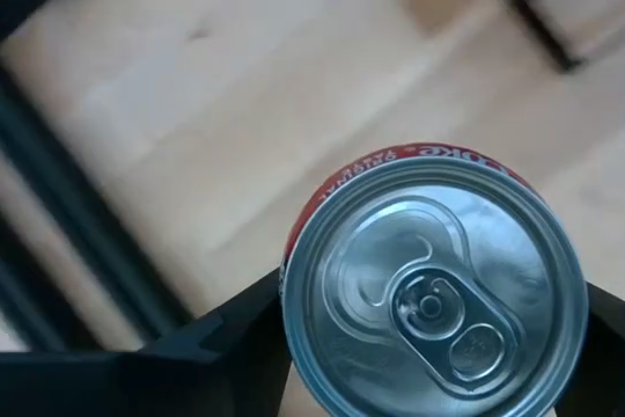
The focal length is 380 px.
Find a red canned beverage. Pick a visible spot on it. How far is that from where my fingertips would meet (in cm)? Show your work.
Where the fingertips would meet: at (398, 278), depth ~ 11.0 cm
Red canned beverage: at (433, 285), depth ~ 7.7 cm
Ahead = object depth - fingertip depth = 7.7 - 11.0 = -3.3 cm
Right of the fingertips ~ 0.4 cm
Down from the fingertips ~ -0.4 cm
Straight-line distance = sqrt(ahead**2 + right**2 + down**2) = sqrt((-3.3)**2 + 0.4**2 + (-0.4)**2) = 3.3 cm
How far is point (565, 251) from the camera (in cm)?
7.5
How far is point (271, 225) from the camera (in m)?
0.210
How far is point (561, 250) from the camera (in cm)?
7.6
